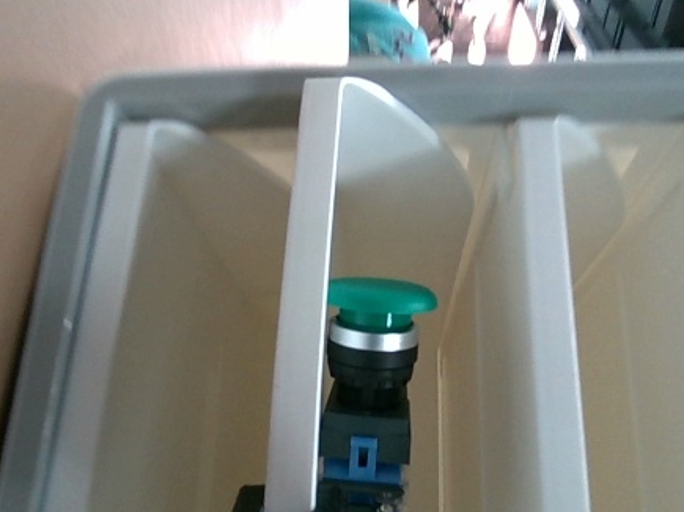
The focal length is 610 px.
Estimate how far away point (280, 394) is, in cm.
15.4
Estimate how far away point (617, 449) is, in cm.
25.0
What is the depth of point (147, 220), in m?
0.21
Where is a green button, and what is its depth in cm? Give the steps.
Pixel: (381, 307)
Opposite edges: (380, 332), (384, 279)
Size in the image = sqrt((384 - 380)^2 + (332 - 279)^2) = 53 px
Real size: about 1.7 cm
Depth = focal length * real size / size in the image = 610 * 1.7 / 53 = 19.6 cm
